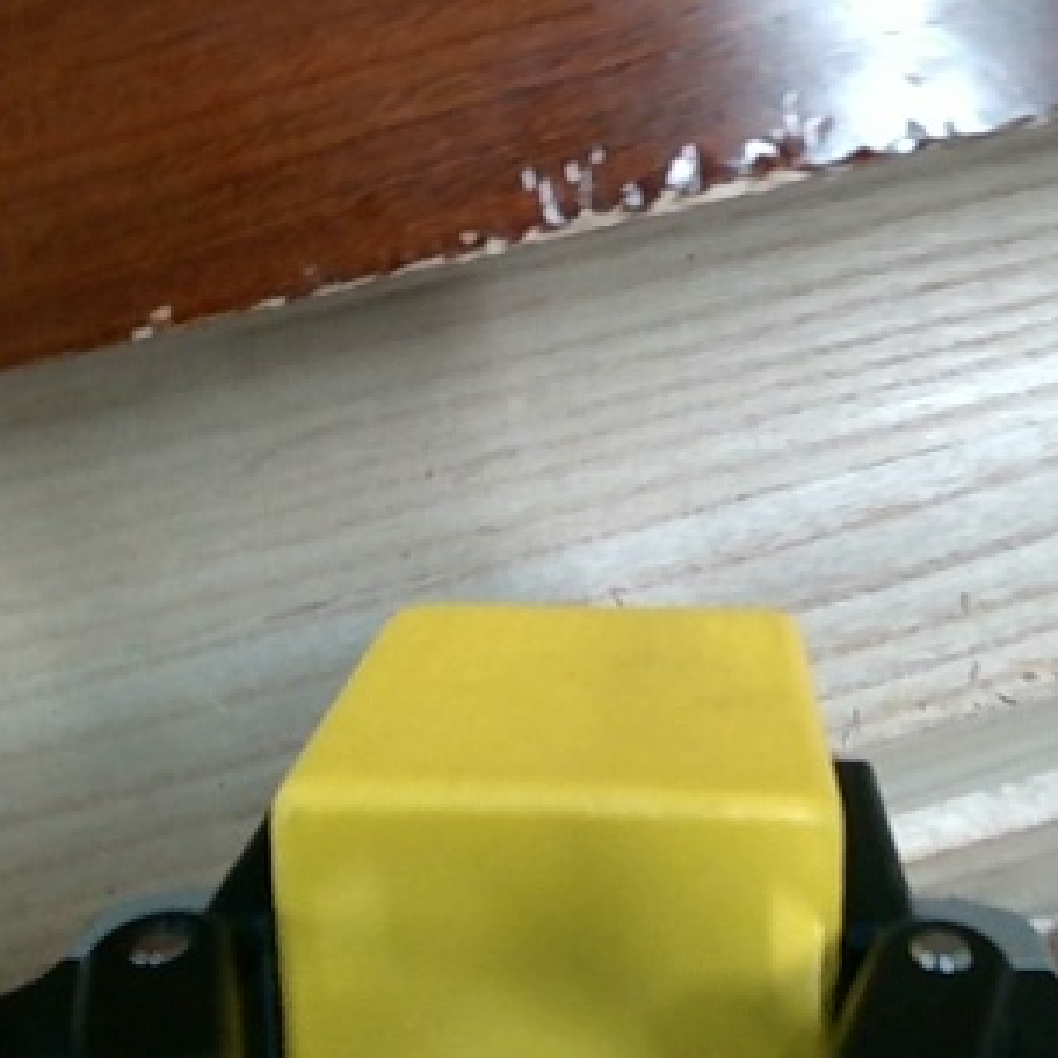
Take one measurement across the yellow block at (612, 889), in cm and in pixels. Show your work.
Real size ≈ 4.7 cm
Endpoints: (276, 889), (840, 889)
Size in pixels = 840 - 276 = 564 px
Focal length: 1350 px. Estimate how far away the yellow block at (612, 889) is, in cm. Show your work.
Depth = focal length · real size / size in pixels = 1350 · 4.7 / 564 = 11.2 cm
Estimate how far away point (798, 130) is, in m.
0.187
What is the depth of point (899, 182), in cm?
27.4
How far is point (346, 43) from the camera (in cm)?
18.6
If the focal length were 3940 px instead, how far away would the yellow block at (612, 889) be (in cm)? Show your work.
Depth = focal length · real size / size in pixels = 3940 · 4.7 / 564 = 32.8 cm
